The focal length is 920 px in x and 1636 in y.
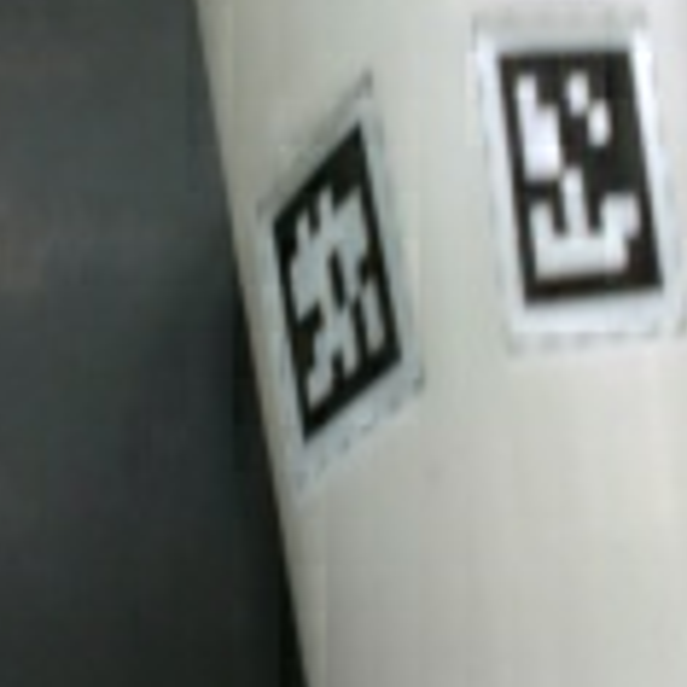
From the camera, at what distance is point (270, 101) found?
0.134m

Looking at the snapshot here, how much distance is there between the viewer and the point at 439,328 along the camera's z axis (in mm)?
116

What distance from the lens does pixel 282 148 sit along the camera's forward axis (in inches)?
5.24

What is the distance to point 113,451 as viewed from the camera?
0.180 m

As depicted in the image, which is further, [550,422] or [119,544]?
[119,544]

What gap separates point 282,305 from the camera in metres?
0.134

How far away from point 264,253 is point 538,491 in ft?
0.153

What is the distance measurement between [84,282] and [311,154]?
7.8cm

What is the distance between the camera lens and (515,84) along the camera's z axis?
0.390 ft

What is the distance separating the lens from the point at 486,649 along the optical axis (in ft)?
0.369

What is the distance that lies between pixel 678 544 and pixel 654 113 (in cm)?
3.2

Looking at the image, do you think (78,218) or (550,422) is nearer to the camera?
(550,422)

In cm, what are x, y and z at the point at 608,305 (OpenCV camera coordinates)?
(3.3, -0.3, 11.7)

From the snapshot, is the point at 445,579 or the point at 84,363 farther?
the point at 84,363

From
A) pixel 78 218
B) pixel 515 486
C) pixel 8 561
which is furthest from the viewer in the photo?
pixel 78 218

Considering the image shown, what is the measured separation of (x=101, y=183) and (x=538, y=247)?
11.2cm

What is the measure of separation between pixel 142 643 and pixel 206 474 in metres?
0.022

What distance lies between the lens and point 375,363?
0.121 meters

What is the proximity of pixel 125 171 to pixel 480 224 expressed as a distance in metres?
0.105

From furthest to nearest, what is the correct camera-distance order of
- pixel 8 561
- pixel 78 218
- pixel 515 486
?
pixel 78 218, pixel 8 561, pixel 515 486

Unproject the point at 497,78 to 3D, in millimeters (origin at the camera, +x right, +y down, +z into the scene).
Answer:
(20, -19, 119)

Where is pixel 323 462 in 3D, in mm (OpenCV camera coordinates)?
(-3, 9, 128)

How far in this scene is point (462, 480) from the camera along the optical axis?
11.4cm
